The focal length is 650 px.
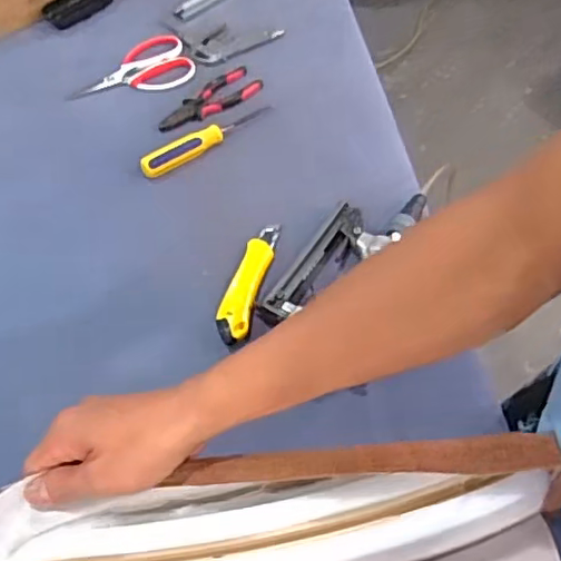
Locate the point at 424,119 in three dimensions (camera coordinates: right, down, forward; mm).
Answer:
(414, -466, 1912)

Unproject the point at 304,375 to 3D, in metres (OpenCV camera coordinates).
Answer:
(0.014, 0.060, 0.408)

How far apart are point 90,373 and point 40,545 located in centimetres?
29.9

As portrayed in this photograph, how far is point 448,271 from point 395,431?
0.335 metres

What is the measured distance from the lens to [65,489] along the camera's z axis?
40.8 cm

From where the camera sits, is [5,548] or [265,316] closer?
[5,548]

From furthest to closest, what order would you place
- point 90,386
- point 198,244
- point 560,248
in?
point 198,244, point 90,386, point 560,248

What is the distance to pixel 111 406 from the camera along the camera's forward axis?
0.412m

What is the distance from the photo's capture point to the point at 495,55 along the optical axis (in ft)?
7.506

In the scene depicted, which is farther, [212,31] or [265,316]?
[212,31]

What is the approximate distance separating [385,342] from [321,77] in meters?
0.650

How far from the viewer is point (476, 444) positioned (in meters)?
0.433

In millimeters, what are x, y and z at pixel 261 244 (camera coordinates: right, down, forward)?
(-24, -43, 769)

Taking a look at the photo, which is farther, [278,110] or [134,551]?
[278,110]

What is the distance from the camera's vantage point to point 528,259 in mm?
380

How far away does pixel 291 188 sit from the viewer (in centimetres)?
82.9

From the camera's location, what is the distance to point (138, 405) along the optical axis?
1.345 ft

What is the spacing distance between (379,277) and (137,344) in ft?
1.289

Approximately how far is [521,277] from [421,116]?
162.5 cm

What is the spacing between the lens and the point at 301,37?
99.9 centimetres

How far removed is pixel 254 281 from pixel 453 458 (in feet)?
1.213

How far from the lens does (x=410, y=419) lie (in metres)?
0.679

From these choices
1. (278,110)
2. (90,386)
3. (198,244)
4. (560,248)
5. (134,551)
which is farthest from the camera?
(278,110)
